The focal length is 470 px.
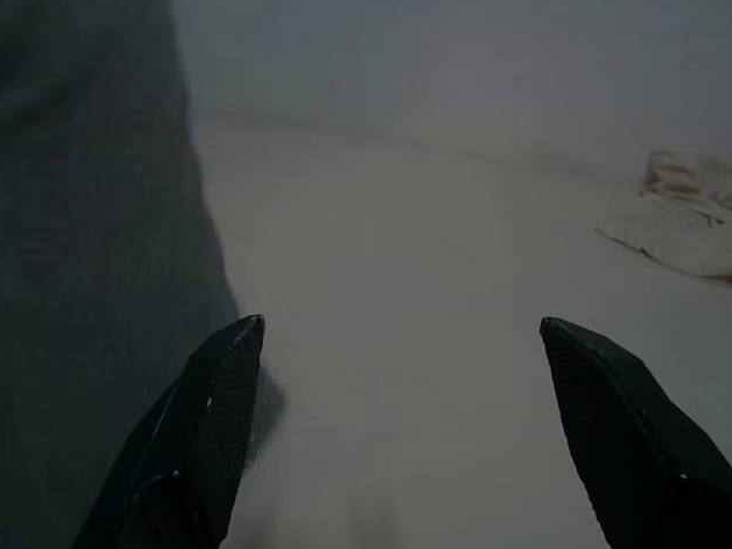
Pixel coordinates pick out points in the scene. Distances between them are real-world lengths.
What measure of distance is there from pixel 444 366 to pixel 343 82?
2.016 feet

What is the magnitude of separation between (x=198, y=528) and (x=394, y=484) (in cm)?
31.1

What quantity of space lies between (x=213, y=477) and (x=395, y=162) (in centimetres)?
78.4

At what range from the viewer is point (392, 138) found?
34.90 inches

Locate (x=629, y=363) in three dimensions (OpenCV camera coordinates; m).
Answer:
(0.048, 0.016, 0.085)

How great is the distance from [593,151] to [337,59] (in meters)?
0.493

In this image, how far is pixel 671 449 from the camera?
6.8 cm

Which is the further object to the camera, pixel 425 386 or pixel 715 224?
pixel 715 224

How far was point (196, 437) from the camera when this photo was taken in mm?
71

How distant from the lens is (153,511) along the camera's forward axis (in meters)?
0.066

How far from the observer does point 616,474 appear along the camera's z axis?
0.261 feet

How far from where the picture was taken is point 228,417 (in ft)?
0.278

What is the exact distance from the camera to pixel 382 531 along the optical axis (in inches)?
12.96

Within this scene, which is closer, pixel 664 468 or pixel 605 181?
pixel 664 468

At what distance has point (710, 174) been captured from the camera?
811 mm

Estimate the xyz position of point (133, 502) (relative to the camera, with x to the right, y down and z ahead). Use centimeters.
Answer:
(-3.1, 3.0, 6.3)

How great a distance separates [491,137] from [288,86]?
1.288 feet

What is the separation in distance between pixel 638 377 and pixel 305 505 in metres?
0.310

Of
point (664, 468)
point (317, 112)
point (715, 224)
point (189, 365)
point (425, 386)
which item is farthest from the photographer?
point (317, 112)

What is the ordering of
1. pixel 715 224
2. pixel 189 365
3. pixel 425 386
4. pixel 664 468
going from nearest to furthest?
pixel 664 468, pixel 189 365, pixel 425 386, pixel 715 224

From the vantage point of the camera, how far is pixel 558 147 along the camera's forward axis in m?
0.867

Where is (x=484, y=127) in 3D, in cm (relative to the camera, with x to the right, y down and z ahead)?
(22.0, -27.1, 87.1)

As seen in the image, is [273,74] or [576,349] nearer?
[576,349]
